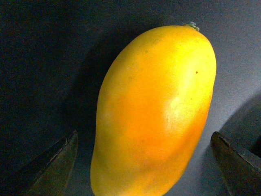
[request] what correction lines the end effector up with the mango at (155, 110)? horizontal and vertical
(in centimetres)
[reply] 0.3 cm right and 3.0 cm up, roughly.
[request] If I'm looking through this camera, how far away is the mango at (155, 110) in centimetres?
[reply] The depth is 7.2 cm.
